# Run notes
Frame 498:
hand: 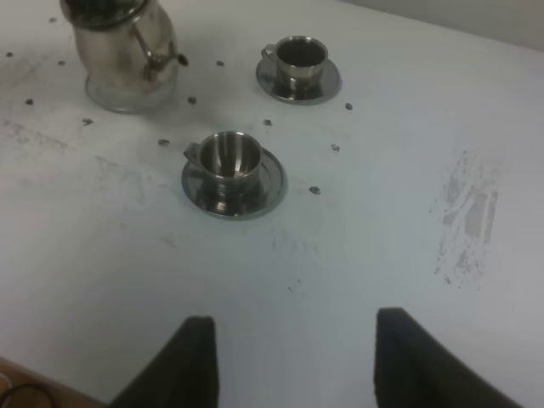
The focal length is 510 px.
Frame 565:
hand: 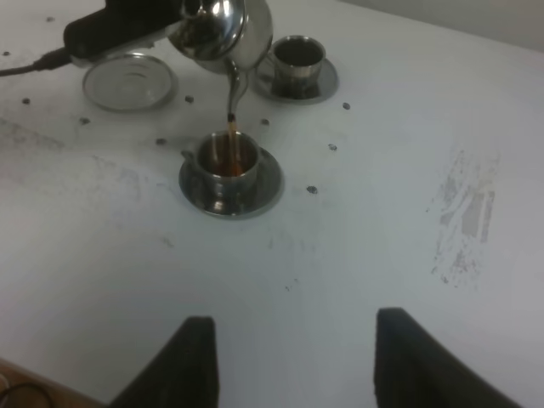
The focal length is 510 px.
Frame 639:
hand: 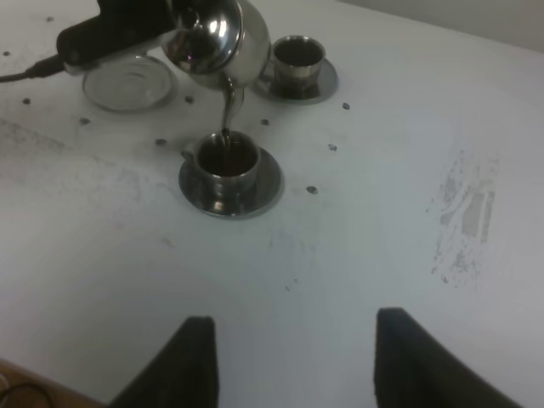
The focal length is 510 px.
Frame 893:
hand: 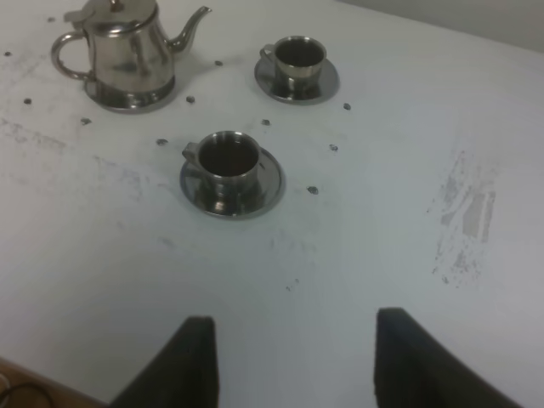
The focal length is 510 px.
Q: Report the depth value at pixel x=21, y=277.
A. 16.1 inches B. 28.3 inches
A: A.
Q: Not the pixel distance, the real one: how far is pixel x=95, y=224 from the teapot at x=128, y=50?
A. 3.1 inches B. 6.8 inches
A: B.
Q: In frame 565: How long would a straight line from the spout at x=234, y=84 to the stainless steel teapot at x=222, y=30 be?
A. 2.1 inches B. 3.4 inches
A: A.
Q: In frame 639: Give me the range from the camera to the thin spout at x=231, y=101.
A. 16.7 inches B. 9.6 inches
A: A.
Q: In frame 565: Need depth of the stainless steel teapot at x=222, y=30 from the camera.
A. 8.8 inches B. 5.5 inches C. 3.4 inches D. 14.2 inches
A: D.
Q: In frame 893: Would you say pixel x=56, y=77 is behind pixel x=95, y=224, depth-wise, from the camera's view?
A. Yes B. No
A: A.
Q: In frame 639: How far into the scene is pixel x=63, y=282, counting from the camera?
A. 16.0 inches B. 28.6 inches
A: A.
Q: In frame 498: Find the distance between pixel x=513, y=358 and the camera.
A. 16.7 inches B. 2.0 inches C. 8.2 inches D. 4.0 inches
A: D.
